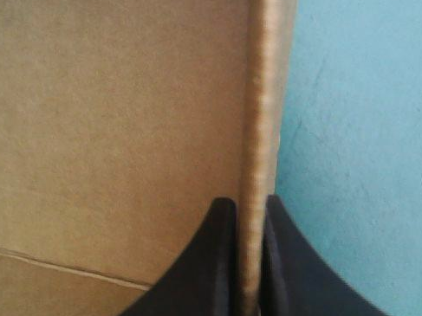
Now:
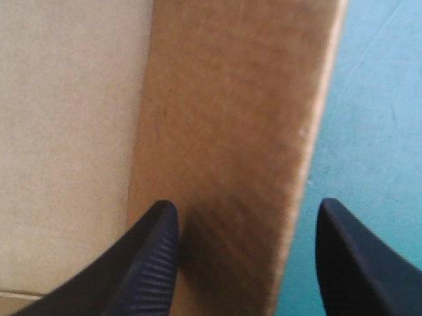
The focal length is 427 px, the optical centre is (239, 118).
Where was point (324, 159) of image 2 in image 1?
[379, 206]
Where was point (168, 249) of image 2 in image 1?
on the gripper
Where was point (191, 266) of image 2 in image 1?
moved
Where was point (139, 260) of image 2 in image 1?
on the gripper
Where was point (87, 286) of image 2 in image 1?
on the gripper
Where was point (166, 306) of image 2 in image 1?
on the gripper
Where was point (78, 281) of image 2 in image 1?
on the gripper
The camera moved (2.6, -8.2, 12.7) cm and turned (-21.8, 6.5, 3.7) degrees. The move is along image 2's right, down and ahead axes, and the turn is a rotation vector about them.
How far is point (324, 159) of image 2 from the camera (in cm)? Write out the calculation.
Match in image 1: (379, 206)
Lens distortion: small
With the camera's turn undone = (379, 206) rotated by (21.8, -6.5, -3.7) degrees = (326, 34)
Shift in y = 34 - 159 = -125 px
Pixels from centre = 34 - 118 = -84 px
Depth = (focal length × move down - pixels from centre × move ahead) / shift = (427 × (-8.2) - (-84) × 12.7) / (-125) = (-3501.4 - (-1066.8)) / (-125) = -2434.6 / (-125) = 19.5 cm
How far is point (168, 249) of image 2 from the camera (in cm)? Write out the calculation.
Match in image 1: it moves with the camera, so can't triangulate
Depth ≈ 10.7 cm
